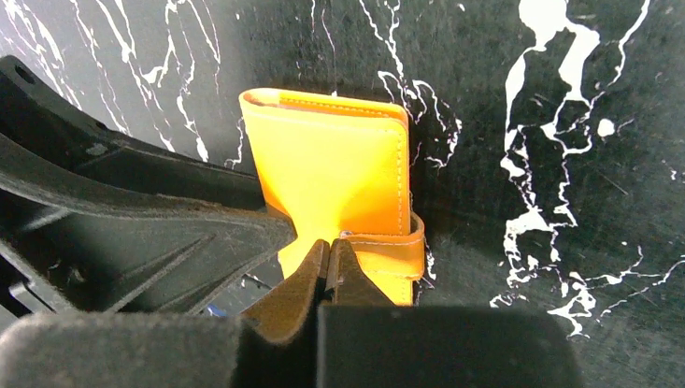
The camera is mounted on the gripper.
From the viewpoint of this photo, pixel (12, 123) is 147mm away.
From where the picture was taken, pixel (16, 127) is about 148mm away.
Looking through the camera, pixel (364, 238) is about 153mm away.
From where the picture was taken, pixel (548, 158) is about 119mm away.
